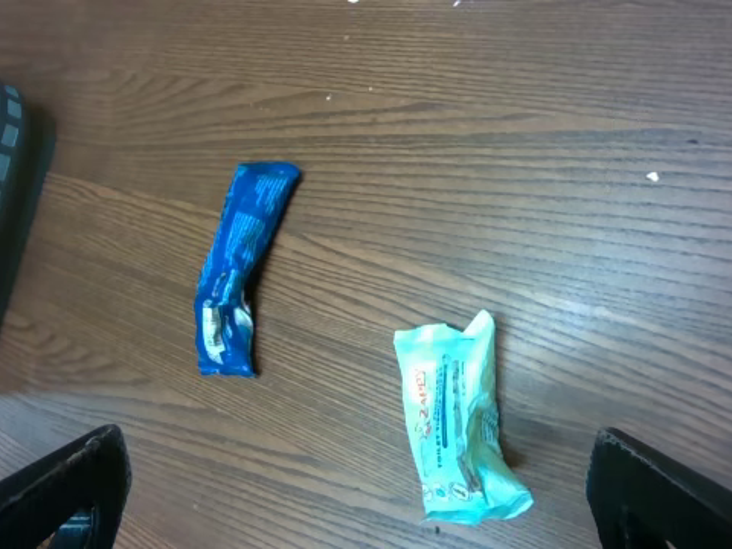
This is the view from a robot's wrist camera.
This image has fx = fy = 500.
how do i move the hand so it points straight at the crinkly green packet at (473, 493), left/right and up/down
The alignment correction needed for the crinkly green packet in the gripper frame is 0.068 meters right and 0.164 meters down.
How deep is the crinkly green packet relative to the fingertips, in the gripper's pointing direction?
For the fingertips to be even with the crinkly green packet, the arm must advance 0.135 meters.
